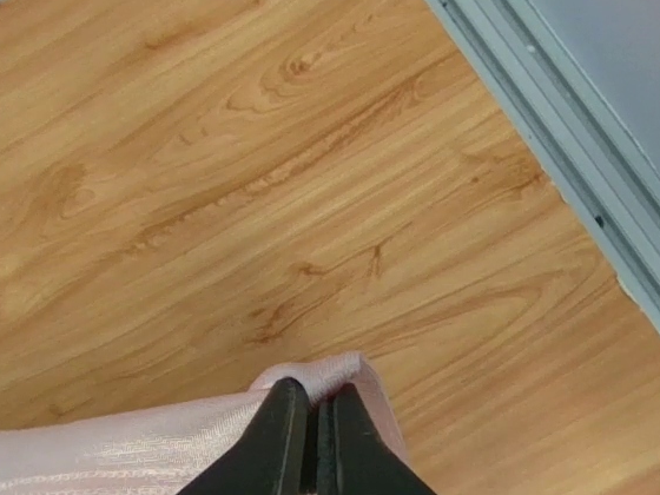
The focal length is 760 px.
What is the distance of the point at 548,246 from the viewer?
0.41 m

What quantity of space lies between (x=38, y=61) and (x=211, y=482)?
45.1cm

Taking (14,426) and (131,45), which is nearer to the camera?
(14,426)

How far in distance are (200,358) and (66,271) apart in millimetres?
98

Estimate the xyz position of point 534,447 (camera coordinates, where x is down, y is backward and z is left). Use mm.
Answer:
(102, -382, -104)

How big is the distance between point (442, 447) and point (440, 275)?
0.301ft

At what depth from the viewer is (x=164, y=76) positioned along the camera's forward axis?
47.0 cm

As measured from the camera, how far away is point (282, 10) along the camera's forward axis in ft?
1.55

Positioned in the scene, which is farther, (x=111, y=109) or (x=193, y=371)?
(x=111, y=109)

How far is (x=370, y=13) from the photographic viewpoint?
0.47 m

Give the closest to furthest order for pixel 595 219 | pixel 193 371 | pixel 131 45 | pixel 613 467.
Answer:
pixel 613 467, pixel 193 371, pixel 595 219, pixel 131 45

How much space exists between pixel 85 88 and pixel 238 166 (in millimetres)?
114

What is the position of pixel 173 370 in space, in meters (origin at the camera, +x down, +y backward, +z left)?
(0.068, -0.415, 0.087)

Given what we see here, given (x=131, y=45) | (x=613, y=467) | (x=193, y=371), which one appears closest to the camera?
(x=613, y=467)

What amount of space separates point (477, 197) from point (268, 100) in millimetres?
136

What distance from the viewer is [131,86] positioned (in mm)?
470

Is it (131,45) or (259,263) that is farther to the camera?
(131,45)

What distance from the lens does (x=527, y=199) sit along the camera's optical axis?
0.42 m

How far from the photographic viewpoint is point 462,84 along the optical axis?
44.5 centimetres

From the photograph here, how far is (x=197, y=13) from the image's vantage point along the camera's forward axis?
1.574 feet

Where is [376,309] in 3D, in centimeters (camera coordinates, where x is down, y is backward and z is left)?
(3.4, -41.2, -2.5)

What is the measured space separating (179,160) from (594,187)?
24.1 centimetres

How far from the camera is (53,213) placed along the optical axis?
45.1cm
